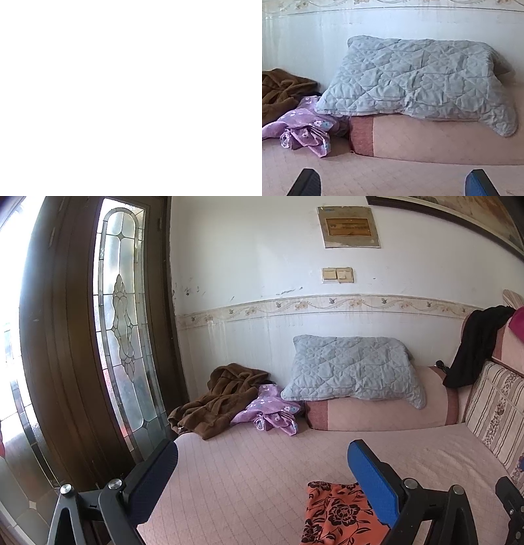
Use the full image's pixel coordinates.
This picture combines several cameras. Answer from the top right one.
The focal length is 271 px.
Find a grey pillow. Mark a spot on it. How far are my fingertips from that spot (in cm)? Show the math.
Where the fingertips would meet: pixel (393, 173), depth ≈ 12.9 cm
Grey pillow: pixel (417, 85), depth ≈ 83.5 cm
Forward = object depth − fingertip depth = 83.5 − 12.9 = 70.6 cm
Right of the fingertips ≈ 8.0 cm
Down from the fingertips ≈ -8.1 cm
Straight-line distance = √(forward² + right² + down²) = √(70.6² + 8.0² + (-8.1)²) = 71.5 cm
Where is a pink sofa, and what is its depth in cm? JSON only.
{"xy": [430, 177], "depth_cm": 76.4}
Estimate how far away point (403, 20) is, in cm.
110.5
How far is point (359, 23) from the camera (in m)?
1.147
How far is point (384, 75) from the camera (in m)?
0.885
